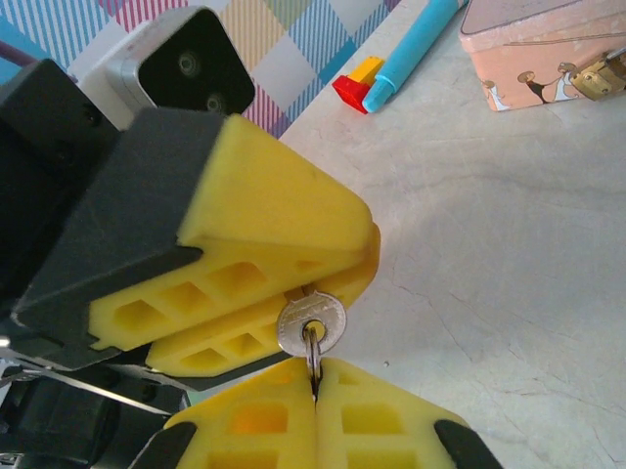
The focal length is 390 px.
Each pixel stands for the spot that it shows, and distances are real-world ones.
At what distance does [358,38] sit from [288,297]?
68.7 cm

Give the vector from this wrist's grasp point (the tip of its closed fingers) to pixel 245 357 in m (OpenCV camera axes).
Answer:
(-0.018, -0.004, 0.006)

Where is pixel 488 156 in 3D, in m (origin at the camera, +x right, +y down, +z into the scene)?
(0.159, -0.070, 0.336)

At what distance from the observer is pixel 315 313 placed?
0.282ft

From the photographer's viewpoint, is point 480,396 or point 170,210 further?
point 480,396

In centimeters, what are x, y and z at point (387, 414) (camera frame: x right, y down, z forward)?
(1.5, 3.3, 7.1)

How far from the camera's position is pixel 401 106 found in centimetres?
44.7

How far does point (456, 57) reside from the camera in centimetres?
43.5

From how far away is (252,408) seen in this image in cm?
7.1

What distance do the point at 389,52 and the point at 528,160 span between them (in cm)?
29.6

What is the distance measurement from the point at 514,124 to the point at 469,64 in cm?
11.6

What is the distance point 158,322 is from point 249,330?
0.066ft

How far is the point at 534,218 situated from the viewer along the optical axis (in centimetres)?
28.3

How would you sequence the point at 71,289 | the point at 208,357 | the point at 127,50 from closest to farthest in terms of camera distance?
the point at 71,289 → the point at 208,357 → the point at 127,50

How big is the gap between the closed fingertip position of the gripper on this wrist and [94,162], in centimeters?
8.4

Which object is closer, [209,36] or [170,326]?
[170,326]

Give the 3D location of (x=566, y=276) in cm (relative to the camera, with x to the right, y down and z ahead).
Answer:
(16.9, 2.6, 24.9)

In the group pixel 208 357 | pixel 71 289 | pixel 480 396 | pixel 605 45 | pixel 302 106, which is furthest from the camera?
pixel 302 106

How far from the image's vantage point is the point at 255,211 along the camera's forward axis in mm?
73

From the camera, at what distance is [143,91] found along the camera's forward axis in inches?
4.98

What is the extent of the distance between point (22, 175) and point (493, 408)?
26.2cm

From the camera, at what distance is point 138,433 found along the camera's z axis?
0.345 metres

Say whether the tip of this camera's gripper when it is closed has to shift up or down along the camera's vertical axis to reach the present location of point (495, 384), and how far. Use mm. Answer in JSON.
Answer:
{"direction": "down", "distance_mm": 59}

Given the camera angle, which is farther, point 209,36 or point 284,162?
point 209,36

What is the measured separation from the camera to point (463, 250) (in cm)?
30.4

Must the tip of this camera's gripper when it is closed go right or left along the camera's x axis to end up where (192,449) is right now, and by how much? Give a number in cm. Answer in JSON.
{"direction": "left", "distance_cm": 1.9}

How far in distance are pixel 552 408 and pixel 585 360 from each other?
34 mm
